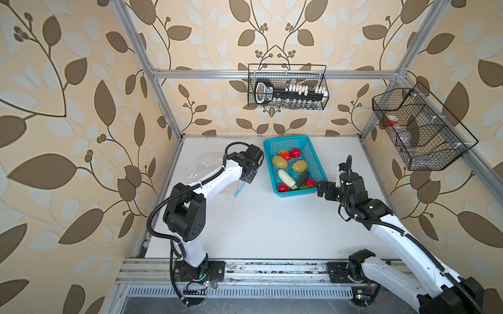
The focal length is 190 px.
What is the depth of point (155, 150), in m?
1.010
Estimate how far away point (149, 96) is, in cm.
93.4
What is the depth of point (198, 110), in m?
1.117
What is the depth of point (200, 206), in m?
0.465
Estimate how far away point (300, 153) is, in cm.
109.0
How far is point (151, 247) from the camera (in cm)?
82.3
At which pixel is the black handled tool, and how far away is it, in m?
(265, 91), 0.847 m
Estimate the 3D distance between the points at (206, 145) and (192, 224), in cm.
79.0
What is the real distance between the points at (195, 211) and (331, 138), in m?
1.010
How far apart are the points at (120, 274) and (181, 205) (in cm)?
51.7
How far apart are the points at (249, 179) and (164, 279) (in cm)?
49.7
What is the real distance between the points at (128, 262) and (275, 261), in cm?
59.9
